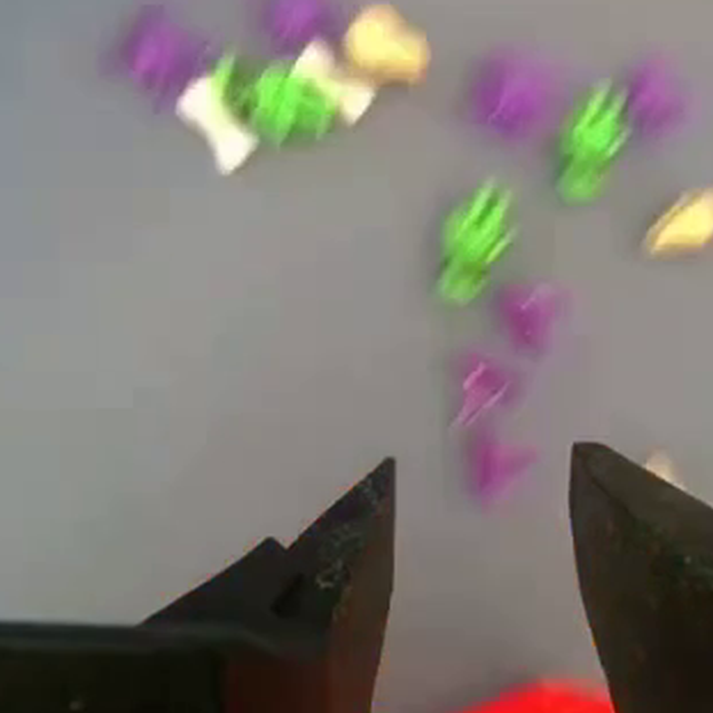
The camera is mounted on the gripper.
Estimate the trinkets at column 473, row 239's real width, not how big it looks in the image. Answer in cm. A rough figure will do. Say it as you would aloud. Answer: Two centimetres
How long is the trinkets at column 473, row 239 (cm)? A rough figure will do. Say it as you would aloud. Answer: Four centimetres
